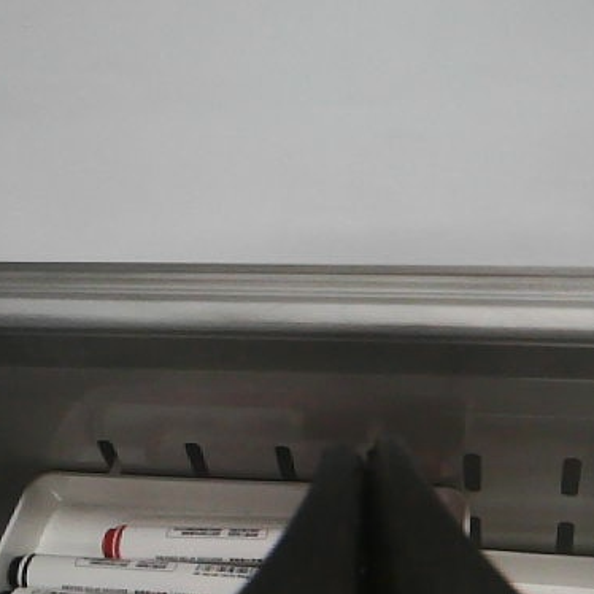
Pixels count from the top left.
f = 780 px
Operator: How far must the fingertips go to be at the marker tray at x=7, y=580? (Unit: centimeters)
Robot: 27.0 cm
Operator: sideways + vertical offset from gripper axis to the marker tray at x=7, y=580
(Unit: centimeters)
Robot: left by 14.8 cm; down by 15.6 cm
